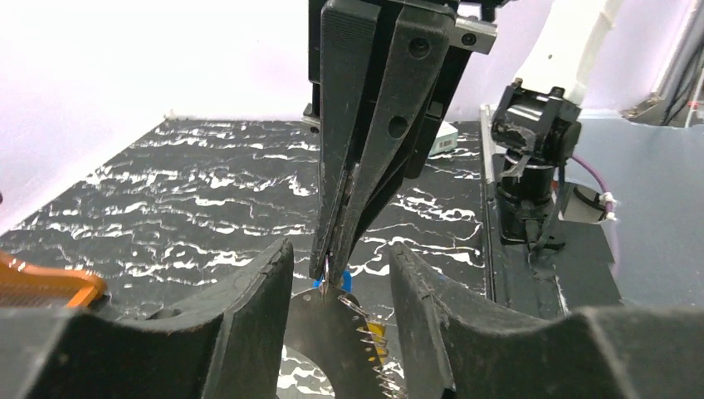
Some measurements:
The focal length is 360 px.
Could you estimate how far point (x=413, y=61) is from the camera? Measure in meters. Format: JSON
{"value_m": 0.139}

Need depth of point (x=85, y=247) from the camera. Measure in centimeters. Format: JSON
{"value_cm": 50.3}

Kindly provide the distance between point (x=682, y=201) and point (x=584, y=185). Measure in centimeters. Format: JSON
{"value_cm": 10.9}

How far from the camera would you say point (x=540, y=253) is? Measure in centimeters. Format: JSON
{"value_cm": 40.7}

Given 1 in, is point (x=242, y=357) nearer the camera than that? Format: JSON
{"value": false}

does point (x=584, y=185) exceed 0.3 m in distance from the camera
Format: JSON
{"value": true}

